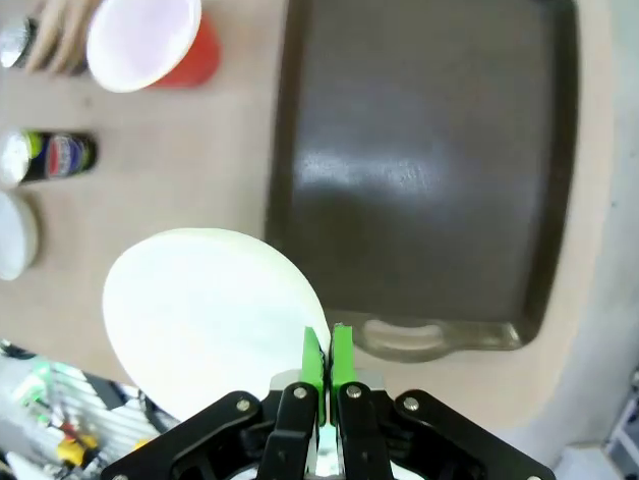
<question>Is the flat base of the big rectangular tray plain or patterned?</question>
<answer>Plain</answer>
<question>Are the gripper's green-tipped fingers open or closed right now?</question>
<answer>Closed, or very nearly</answer>
<question>I'd like to know which is nearer the camera: point (451,12) or the white bowl at (213,310). Tell me briefly.</question>
<answer>Pretty sure it's the white bowl at (213,310).</answer>
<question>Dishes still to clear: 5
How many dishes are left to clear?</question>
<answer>5 dishes</answer>
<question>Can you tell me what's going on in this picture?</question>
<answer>A gripper with green fingertips is at the edge of a white oval plate-like object, beside a large dark tray on a beige table with a red cup and drink cans.</answer>
